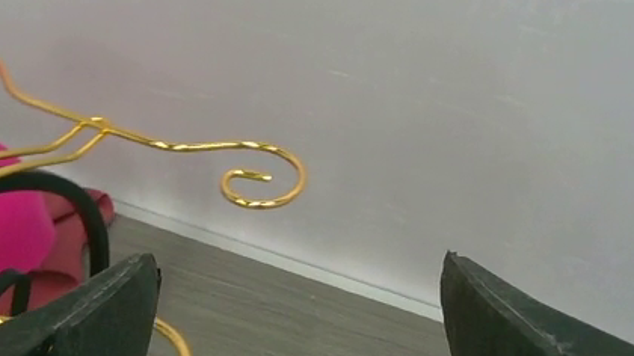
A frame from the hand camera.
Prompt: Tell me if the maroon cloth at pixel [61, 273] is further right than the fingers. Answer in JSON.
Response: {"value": false}

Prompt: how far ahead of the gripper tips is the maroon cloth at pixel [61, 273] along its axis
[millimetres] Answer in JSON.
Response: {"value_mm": 205}

